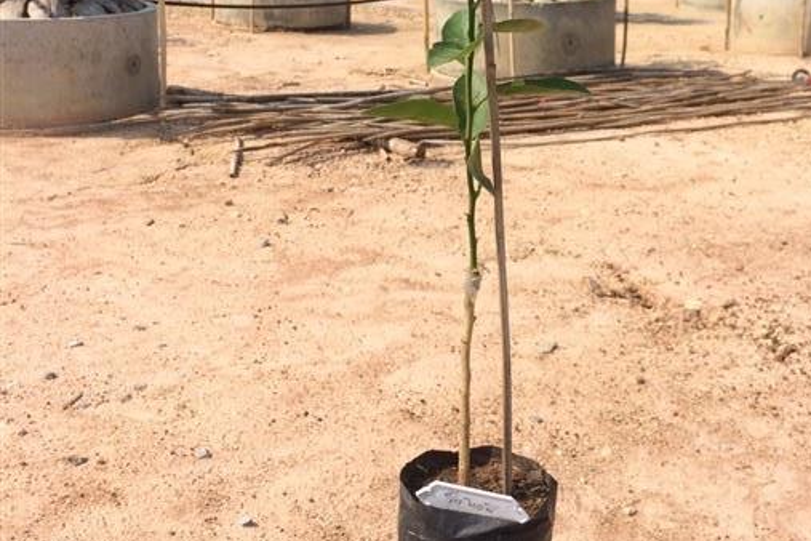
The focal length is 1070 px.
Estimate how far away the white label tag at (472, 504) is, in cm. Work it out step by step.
Endpoints: (415, 493), (529, 516)
Physical span ≈ 20.6 cm
Span in pixels = sqrt((529 - 415)^2 + (516 - 493)^2) = 116 px
Distance = focal length * physical span / span in pixels = 1070 * 20.6 / 116 = 190.0 cm
